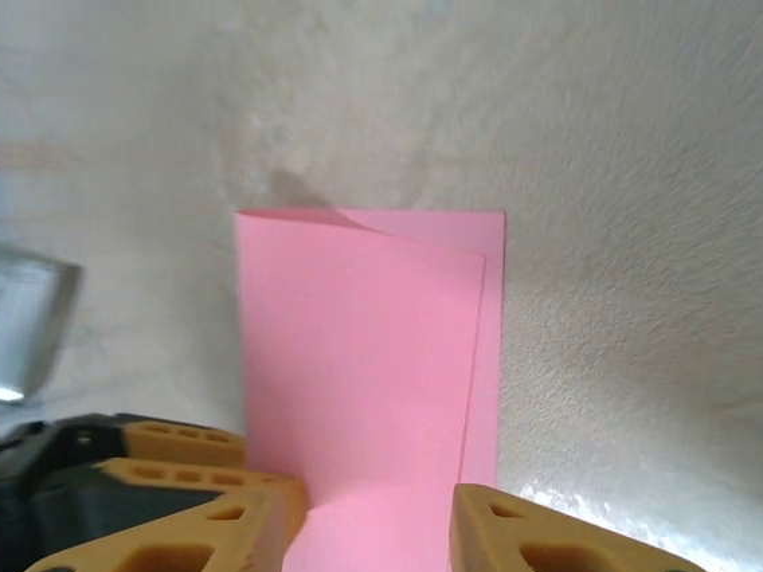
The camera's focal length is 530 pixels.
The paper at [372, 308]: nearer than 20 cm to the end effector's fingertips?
yep

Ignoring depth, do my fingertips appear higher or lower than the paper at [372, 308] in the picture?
lower

